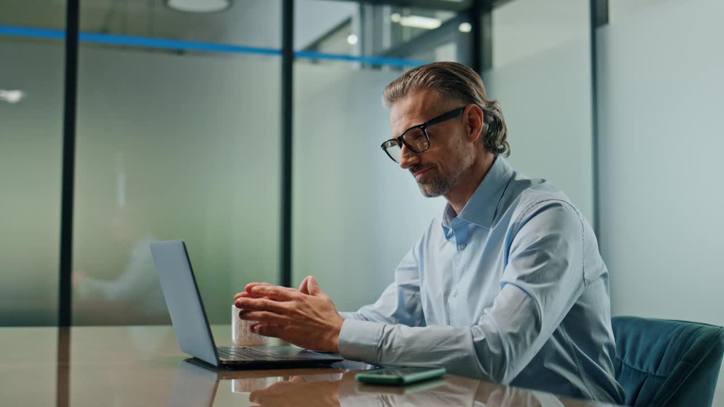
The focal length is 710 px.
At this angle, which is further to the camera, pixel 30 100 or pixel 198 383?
pixel 30 100

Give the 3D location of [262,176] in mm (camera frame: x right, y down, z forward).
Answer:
(-600, -166, 4297)

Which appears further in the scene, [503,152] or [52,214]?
[52,214]

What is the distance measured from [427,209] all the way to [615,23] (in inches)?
62.1

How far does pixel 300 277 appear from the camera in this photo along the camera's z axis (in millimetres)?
4387

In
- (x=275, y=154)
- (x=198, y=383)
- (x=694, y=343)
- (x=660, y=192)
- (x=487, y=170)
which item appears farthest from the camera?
(x=275, y=154)

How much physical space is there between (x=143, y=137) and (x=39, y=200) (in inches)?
25.8

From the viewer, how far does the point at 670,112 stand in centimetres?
352

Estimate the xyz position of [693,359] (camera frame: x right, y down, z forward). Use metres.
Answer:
(0.63, 0.30, 1.36)

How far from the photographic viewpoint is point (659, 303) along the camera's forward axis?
3.62m

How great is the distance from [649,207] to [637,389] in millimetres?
2395

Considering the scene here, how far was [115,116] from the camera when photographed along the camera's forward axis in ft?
13.3

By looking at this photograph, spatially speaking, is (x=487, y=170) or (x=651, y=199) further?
(x=651, y=199)

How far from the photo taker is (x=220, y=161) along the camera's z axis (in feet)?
13.9

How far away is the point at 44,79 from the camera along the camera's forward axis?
3.93 metres

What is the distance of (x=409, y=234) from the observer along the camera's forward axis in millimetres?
4566

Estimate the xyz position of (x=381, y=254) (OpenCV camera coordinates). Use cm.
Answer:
(12, 32, 450)

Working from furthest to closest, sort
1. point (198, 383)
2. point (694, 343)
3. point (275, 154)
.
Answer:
point (275, 154), point (694, 343), point (198, 383)

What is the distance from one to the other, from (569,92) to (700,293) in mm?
1401

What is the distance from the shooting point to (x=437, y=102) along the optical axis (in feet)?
5.50

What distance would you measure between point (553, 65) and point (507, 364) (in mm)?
3357

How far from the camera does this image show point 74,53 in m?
3.97

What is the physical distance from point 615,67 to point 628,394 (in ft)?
9.17
